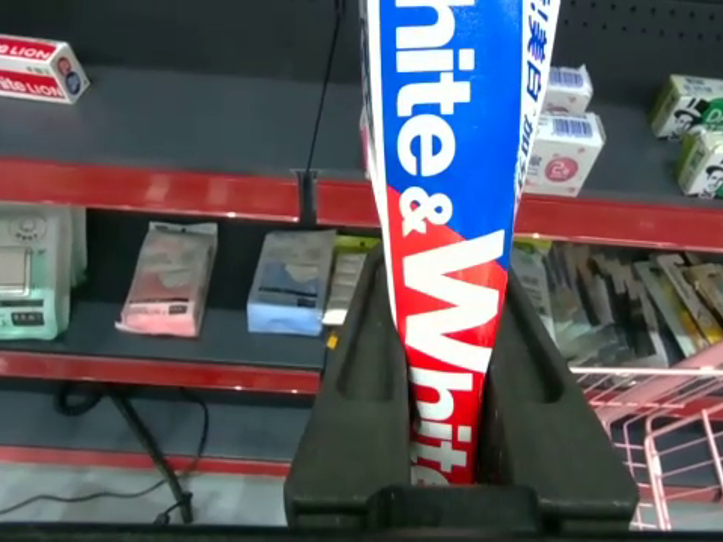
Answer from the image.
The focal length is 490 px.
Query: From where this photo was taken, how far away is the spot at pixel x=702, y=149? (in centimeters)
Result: Maybe 38.1 centimeters.
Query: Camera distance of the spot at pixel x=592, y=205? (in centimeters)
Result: 40.2 centimeters or so.
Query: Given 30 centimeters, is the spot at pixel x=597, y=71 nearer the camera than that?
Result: nope
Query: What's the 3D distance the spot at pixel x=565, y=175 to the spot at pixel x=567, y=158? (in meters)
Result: Somewhere around 0.016 meters.
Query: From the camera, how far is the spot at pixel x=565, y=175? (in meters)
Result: About 0.381 meters.
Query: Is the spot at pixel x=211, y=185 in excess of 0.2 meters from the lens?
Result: yep
